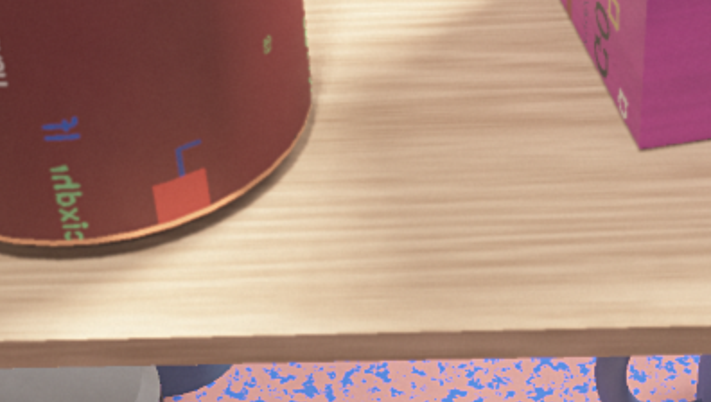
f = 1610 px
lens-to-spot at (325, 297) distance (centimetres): 24.3
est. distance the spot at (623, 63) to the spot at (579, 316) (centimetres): 5.1
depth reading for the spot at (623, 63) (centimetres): 26.7
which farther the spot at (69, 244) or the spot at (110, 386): spot at (110, 386)
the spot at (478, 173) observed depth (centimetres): 26.5
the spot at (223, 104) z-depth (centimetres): 24.6
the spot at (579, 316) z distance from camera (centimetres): 23.6
